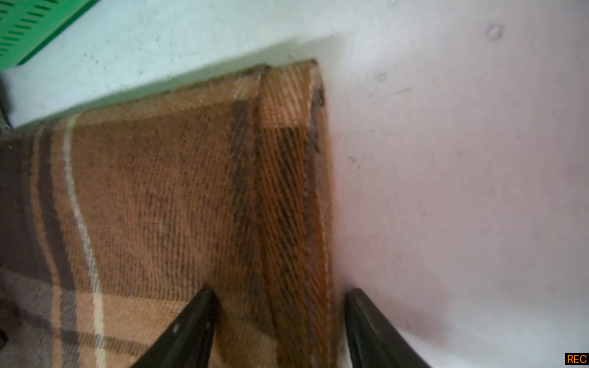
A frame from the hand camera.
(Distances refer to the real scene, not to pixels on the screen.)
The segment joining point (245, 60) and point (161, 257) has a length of 92 millimetres.
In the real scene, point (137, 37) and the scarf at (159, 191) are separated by 87 millimetres, point to point.
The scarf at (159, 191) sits 89 millimetres from the camera.
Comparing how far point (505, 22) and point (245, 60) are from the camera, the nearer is point (505, 22).
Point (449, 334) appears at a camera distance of 87 millimetres.
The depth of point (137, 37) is 113 millimetres.
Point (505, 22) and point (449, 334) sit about 111 millimetres from each other.
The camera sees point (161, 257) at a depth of 92 millimetres.
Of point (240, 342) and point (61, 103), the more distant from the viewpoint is point (61, 103).
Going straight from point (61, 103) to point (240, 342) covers 184 millimetres.
